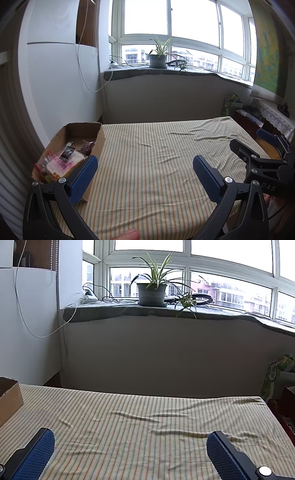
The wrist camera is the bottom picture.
Next: the box at [0, 410] or the surface at [196, 382], which is closer to the camera? -> the box at [0, 410]
How far would I have to move to get from the surface at [93, 355] to the surface at [71, 396] in a straight line? -> 45.7cm
depth from camera for the surface at [93, 355] -> 87.0cm
